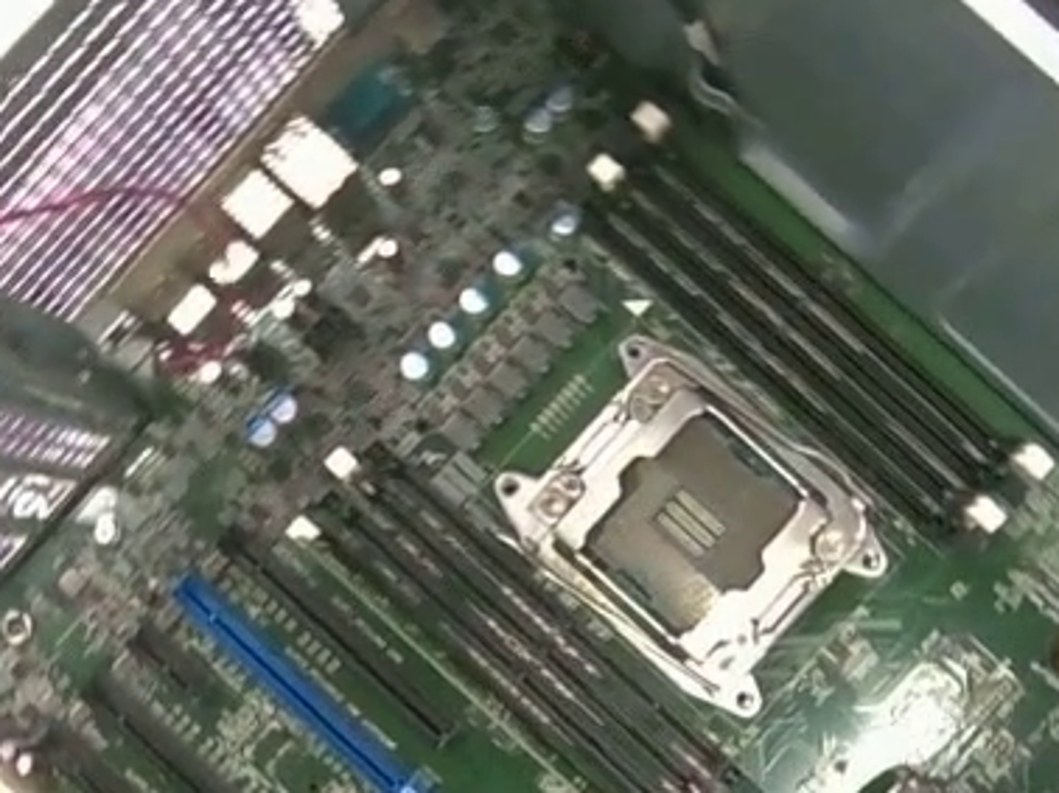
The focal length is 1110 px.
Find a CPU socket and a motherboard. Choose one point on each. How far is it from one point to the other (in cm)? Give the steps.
CPU socket: at (698, 525), depth ≈ 32.9 cm
Motherboard: at (556, 531), depth ≈ 32.7 cm
Difference in the image plane ≈ 4.3 cm
Depth difference = 32.9 - 32.7 = 0.2 cm
Total distance = √(difference in the image plane² + depth difference²) = √(4.3² + 0.2²) = 4.3 cm
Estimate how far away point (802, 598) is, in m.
0.325
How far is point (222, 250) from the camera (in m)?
0.320
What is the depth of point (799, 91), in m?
0.272
